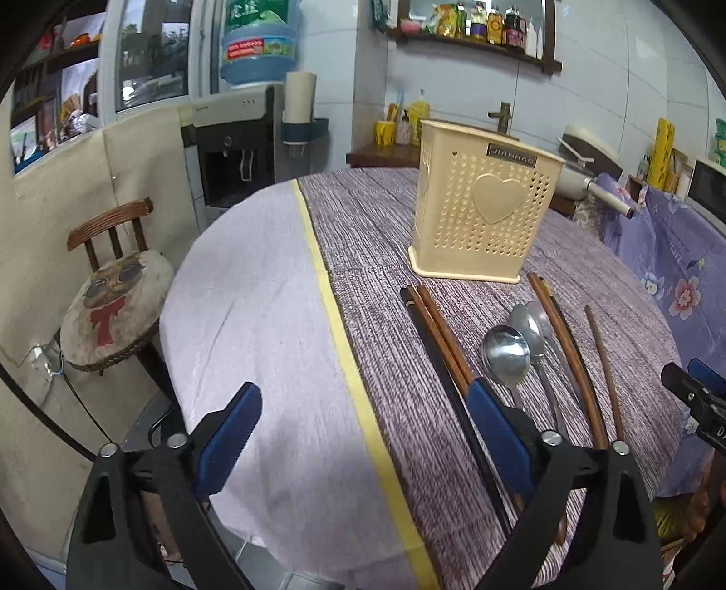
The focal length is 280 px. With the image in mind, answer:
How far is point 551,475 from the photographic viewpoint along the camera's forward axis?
0.158 ft

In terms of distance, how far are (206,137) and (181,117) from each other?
0.137m

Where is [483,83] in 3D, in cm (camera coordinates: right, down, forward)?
(51.9, -96.5, 84.0)

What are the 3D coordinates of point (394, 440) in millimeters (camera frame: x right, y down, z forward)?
(18, 82, 154)

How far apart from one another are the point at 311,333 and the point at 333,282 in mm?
70

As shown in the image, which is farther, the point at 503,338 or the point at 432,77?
the point at 432,77

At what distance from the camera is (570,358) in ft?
0.655

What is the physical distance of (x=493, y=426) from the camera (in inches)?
3.31

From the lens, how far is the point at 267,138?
66.1 cm

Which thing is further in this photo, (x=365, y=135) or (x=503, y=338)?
(x=365, y=135)

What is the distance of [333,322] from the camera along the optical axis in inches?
8.91

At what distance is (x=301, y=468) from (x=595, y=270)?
49.4 cm

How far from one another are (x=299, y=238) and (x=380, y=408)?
239 mm

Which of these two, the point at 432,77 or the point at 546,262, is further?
the point at 432,77

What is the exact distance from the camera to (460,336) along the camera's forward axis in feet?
0.728

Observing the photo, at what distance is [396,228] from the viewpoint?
0.370 metres

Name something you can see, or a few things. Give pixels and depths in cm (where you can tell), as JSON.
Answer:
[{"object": "chair", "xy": [114, 295]}, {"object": "cream perforated holder", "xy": [486, 200], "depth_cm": 22.6}, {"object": "pale cloth", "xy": [254, 327], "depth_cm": 21.6}]

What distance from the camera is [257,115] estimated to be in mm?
605
